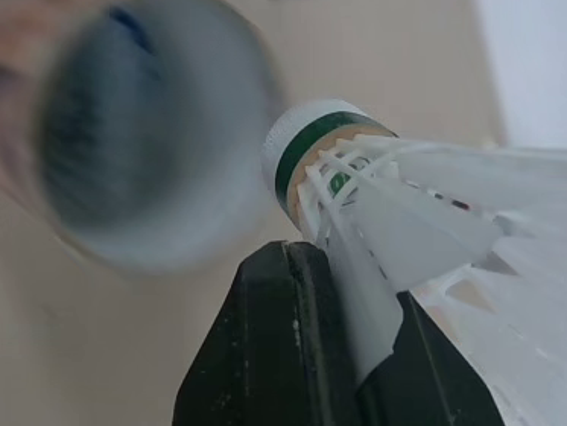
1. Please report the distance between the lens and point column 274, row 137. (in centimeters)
11.7 cm
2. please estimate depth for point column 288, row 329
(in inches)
2.6 in
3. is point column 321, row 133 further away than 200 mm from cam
no
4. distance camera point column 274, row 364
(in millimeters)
63 mm
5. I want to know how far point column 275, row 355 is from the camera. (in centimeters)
6.4 cm
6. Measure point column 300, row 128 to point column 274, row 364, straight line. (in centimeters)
5.9 cm
